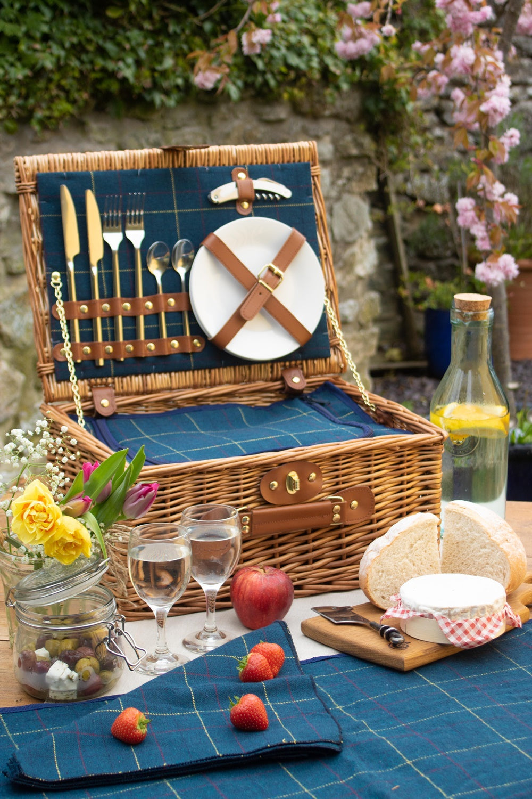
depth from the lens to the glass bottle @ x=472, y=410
138 cm
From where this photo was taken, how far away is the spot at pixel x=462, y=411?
139 cm
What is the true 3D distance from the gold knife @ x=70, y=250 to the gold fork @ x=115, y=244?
6 cm
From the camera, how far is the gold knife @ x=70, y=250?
149 cm
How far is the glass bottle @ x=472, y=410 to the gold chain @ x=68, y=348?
49 cm
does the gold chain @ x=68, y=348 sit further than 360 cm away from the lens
No
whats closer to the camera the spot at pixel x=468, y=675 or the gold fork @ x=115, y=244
The spot at pixel x=468, y=675
